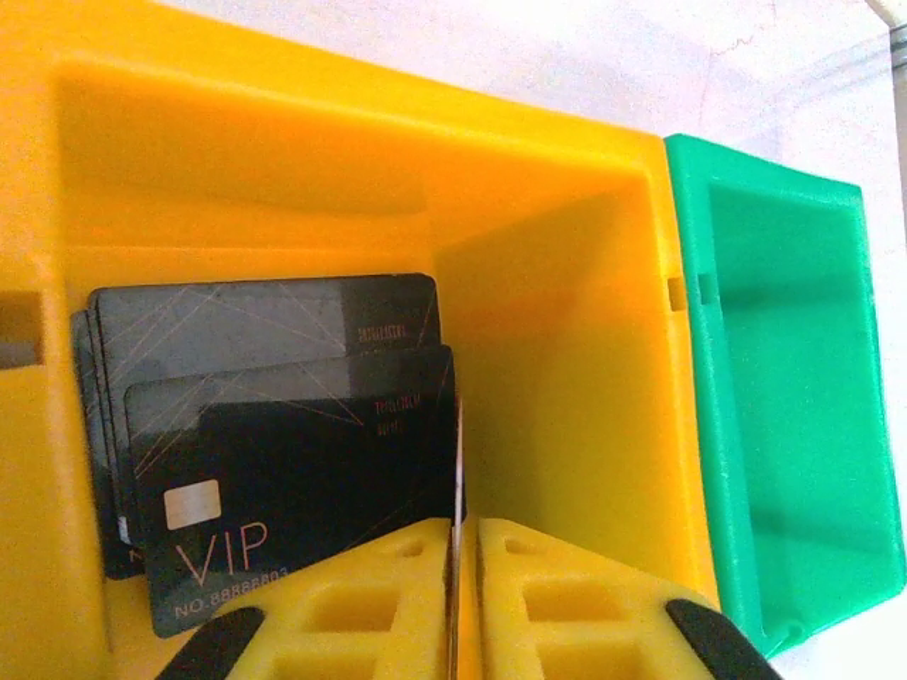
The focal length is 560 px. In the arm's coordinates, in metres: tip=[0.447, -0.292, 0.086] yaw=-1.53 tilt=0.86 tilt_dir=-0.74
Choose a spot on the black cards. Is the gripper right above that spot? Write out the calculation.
Black cards: at (285, 483)
Going straight down, the gripper lands at: (322, 506)
Gap right in the image ≈ -0.010 m
Gap up in the image ≈ 0.005 m
Image right, in the arm's axes = (cos(yaw), sin(yaw)) = (cos(-1.53), sin(-1.53)) = (0.041, -0.999)
Image up, in the arm's axes = (-sin(yaw), cos(yaw)) = (0.999, 0.041)
Move = gap right · image right + gap up · image up = -0.010 · (0.041, -0.999) + 0.005 · (0.999, 0.041) = (0.005, 0.010) m
New position = tip + move = (0.447, -0.292) + (0.005, 0.010) = (0.452, -0.282) m
Length of the move = √(0.005² + 0.010²) = 0.011 m
Lined up (within 0.02 m)? 0.011 < 0.02, so yes
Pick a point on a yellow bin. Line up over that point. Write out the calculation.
Yellow bin: at (567, 284)
Going straight down, the gripper lands at: (322, 506)
Gap right in the image ≈ 0.035 m
Gap up in the image ≈ 0.051 m
Image right, in the arm's axes = (cos(yaw), sin(yaw)) = (cos(-1.53), sin(-1.53)) = (0.041, -0.999)
Image up, in the arm's axes = (-sin(yaw), cos(yaw)) = (0.999, 0.041)
Move = gap right · image right + gap up · image up = 0.035 · (0.041, -0.999) + 0.051 · (0.999, 0.041) = (0.052, -0.033) m
New position = tip + move = (0.447, -0.292) + (0.052, -0.033) = (0.499, -0.325) m
Length of the move = √(0.052² + (-0.033)²) = 0.062 m
Already lined up (within 0.02 m)? 0.062 ≥ 0.02, so no
